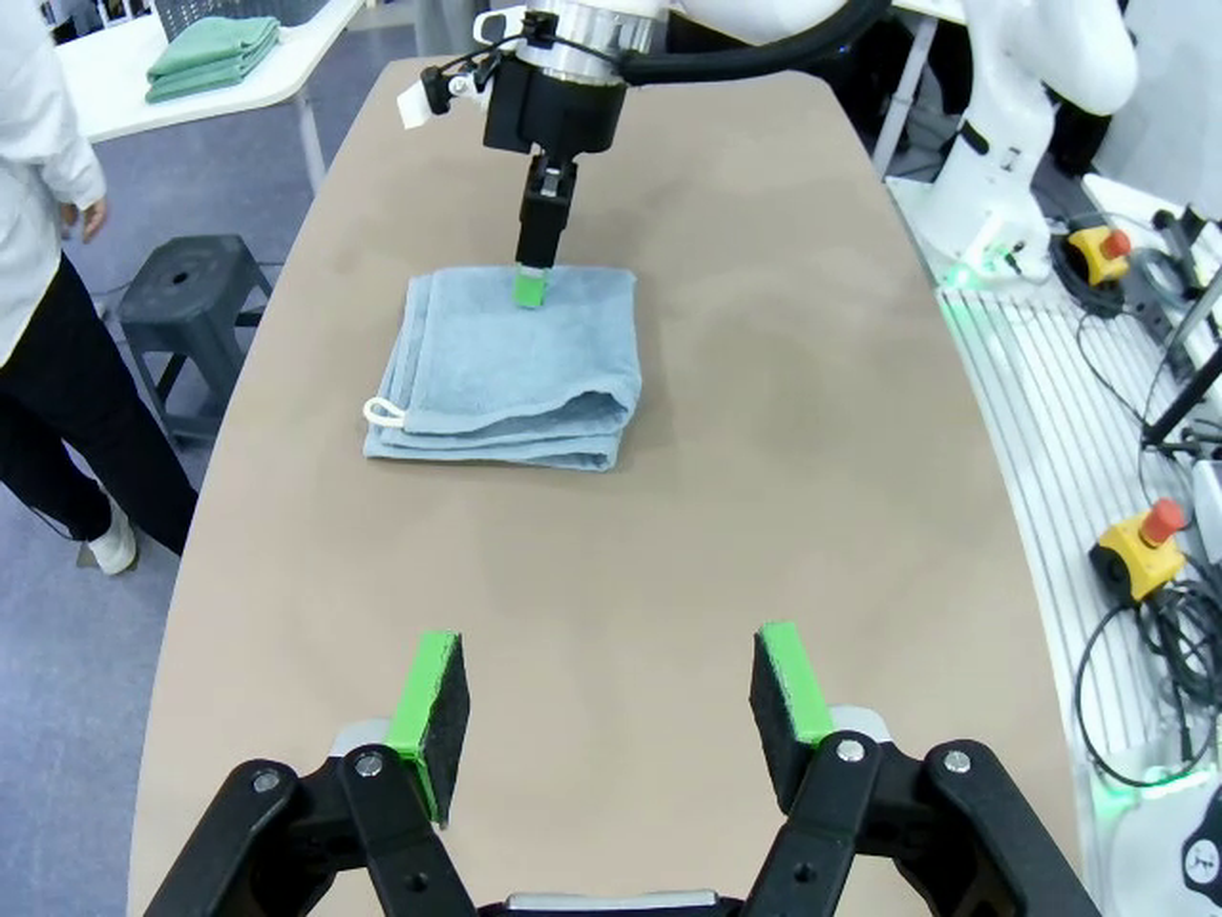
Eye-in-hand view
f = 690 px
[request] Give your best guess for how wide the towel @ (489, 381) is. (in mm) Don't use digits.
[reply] One hundred eighty-seven millimetres.
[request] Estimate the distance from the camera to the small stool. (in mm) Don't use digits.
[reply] One thousand one hundred sixty-two millimetres.
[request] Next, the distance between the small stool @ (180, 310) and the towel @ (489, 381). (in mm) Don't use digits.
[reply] One thousand thirty-nine millimetres.
